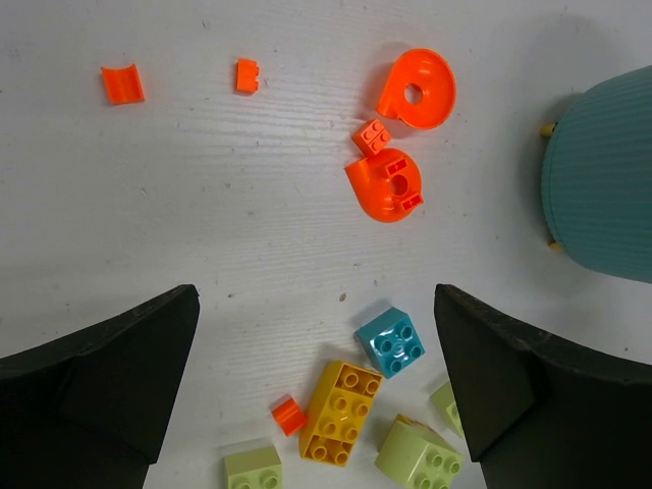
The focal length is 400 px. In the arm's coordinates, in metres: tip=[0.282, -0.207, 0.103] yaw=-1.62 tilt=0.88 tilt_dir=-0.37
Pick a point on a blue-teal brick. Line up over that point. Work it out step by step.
Blue-teal brick: pixel (390, 340)
Going straight down, the gripper lands at: (264, 268)
Gap right in the image ~ 0.074 m
Gap up in the image ~ -0.046 m
Image right, in the arm's axes = (cos(yaw), sin(yaw)) = (cos(-1.62), sin(-1.62)) = (-0.049, -0.999)
Image up, in the arm's axes = (-sin(yaw), cos(yaw)) = (0.999, -0.049)
Move = gap right * image right + gap up * image up = 0.074 * (-0.049, -0.999) + (-0.046) * (0.999, -0.049) = (-0.050, -0.072) m
Target = tip + move = (0.282, -0.207) + (-0.050, -0.072) = (0.232, -0.279) m
Length of the move = sqrt((-0.050)**2 + (-0.072)**2) = 0.088 m
Already lined up (within 0.02 m)? 0.088 >= 0.02, so no
